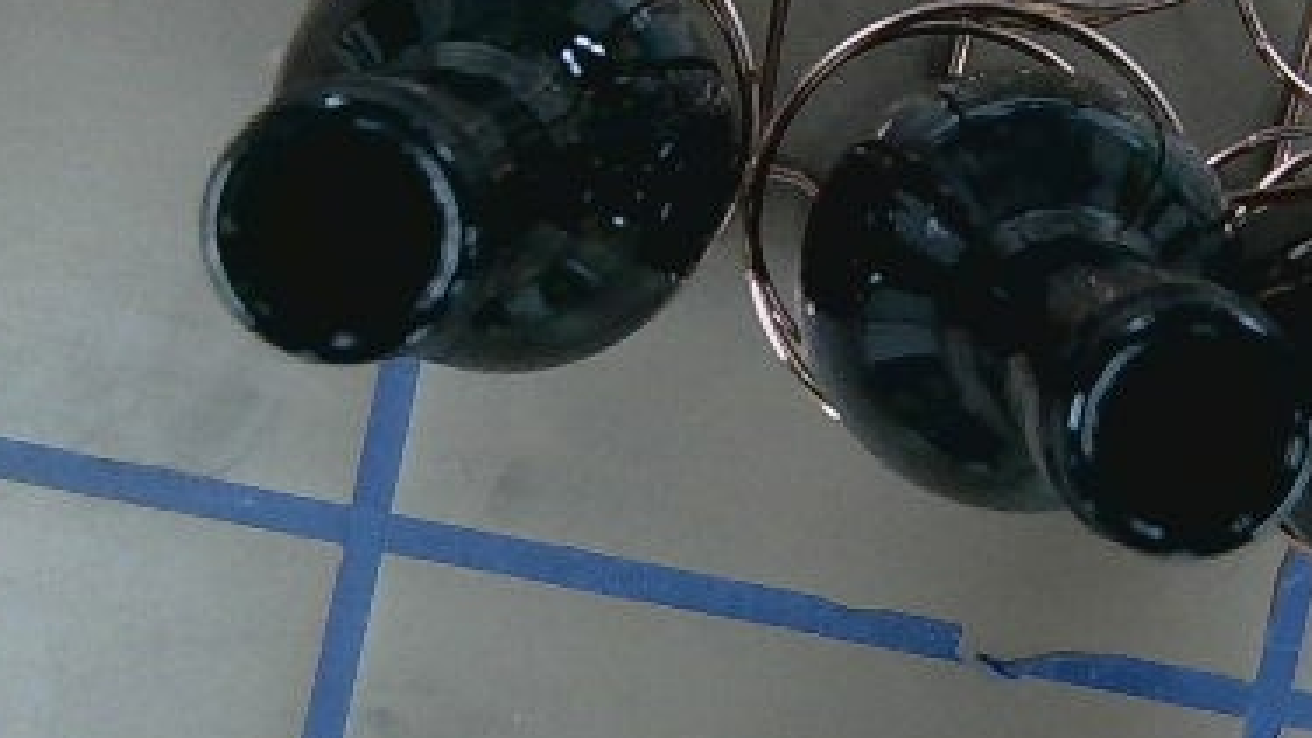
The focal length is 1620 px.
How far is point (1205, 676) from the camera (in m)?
0.42
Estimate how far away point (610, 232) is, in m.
0.23
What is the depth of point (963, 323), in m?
0.23
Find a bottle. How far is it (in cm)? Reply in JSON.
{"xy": [491, 162], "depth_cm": 16.6}
